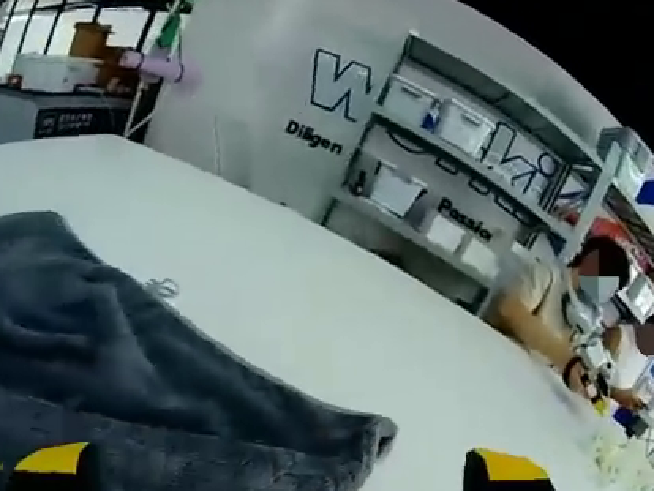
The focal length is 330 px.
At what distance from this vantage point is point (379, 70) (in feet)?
6.679

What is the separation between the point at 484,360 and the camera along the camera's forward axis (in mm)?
608

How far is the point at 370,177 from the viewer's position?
212.1 cm

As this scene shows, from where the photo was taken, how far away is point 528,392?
1.901 feet

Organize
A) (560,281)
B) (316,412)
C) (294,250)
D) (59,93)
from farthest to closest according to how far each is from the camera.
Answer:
(59,93) → (560,281) → (294,250) → (316,412)

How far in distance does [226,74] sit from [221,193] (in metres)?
1.870

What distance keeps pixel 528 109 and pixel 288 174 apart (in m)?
1.679

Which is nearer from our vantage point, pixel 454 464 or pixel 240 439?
pixel 240 439

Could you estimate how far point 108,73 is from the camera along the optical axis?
1.832 meters

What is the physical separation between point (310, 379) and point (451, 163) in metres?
2.052

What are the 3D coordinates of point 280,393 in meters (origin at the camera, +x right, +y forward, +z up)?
(-0.041, 0.284, -0.138)

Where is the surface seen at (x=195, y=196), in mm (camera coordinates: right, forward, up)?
(-287, 685, 114)

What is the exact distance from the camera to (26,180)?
0.412m

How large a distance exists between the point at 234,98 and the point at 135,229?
2.112 m

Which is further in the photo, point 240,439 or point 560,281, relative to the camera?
point 560,281

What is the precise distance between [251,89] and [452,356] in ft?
7.398

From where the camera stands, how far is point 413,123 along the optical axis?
1.636 meters

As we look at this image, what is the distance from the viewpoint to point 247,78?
2.168 metres

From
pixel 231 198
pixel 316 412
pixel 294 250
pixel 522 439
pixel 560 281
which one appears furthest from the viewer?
pixel 560 281

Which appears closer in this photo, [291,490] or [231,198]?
[291,490]

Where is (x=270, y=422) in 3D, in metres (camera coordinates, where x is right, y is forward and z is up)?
(-0.045, 0.248, -0.150)

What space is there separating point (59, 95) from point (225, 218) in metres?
1.925

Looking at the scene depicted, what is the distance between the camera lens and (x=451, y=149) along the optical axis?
1602 mm
